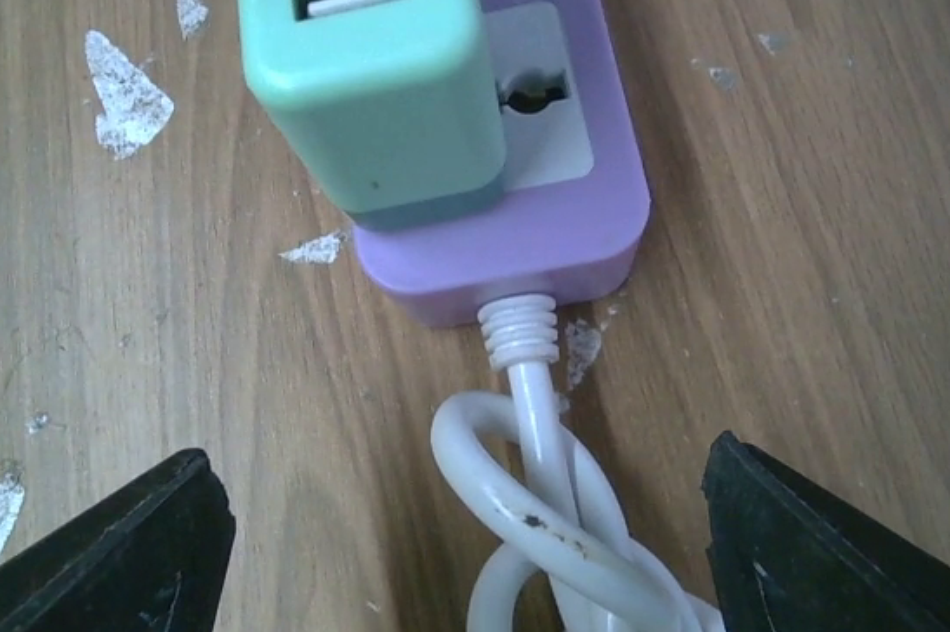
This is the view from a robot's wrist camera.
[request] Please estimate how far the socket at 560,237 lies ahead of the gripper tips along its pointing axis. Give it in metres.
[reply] 0.026
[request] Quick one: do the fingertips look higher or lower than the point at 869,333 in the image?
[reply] Lower
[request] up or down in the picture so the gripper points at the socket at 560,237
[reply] up
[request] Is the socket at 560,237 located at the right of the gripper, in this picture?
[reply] Yep
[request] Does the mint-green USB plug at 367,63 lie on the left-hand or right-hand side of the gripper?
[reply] left
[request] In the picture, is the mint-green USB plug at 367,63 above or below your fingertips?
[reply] Above
